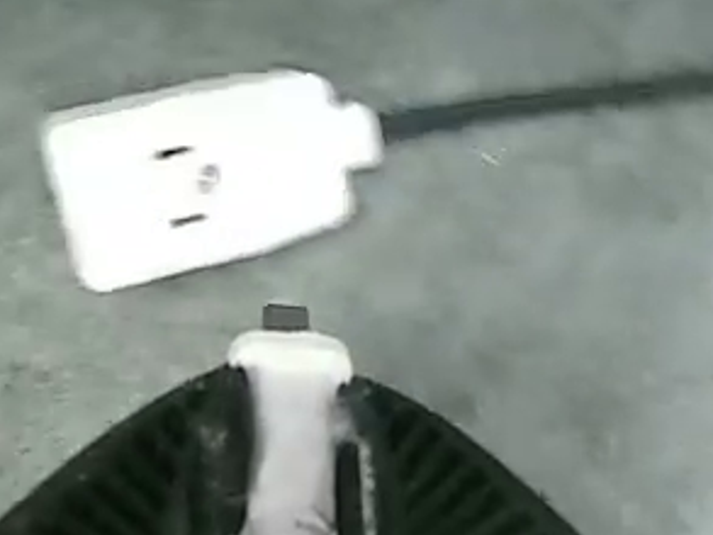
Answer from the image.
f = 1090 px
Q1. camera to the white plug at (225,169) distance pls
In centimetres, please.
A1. 18.4

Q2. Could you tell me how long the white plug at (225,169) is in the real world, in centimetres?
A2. 6.1

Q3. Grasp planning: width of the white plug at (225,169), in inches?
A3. 1.2

